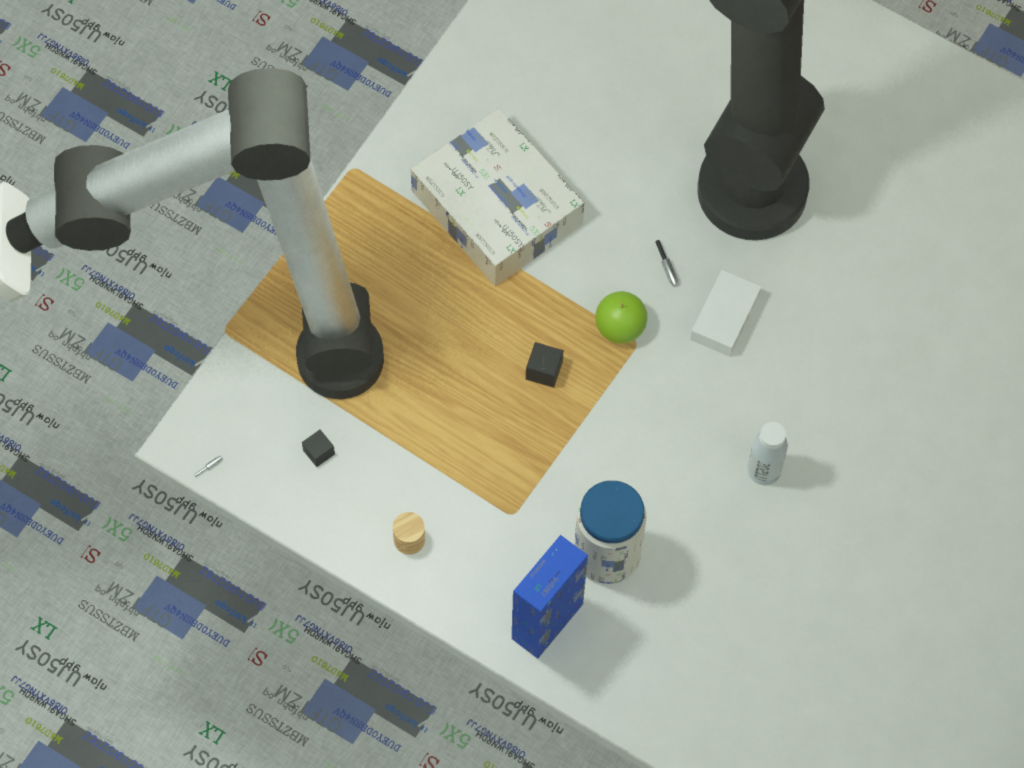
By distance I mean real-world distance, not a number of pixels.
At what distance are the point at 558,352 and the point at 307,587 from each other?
1.013 metres

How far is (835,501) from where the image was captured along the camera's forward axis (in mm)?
3531

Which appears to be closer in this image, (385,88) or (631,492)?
(631,492)

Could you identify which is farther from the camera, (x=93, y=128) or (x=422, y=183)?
(x=93, y=128)

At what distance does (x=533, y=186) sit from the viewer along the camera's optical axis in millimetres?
3627

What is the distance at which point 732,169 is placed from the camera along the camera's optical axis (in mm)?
3542

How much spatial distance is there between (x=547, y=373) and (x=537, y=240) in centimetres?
17.7

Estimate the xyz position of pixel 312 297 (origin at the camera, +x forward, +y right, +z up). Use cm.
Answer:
(335.2, -23.1, 10.0)

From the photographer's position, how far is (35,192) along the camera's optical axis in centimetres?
470.3

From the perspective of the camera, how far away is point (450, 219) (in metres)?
3.624

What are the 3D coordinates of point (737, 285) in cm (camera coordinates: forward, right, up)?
(361.4, 28.2, 12.3)

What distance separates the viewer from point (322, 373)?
3.519 metres

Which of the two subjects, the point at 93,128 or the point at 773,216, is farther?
the point at 93,128

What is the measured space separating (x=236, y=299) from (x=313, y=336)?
117.6 cm

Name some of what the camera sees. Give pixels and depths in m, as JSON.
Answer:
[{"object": "bottle", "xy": [768, 454], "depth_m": 3.456}, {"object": "plug", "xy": [667, 266], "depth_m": 3.641}]

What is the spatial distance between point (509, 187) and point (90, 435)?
1169mm

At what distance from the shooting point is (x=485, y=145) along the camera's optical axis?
3649 mm

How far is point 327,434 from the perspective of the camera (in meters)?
3.559
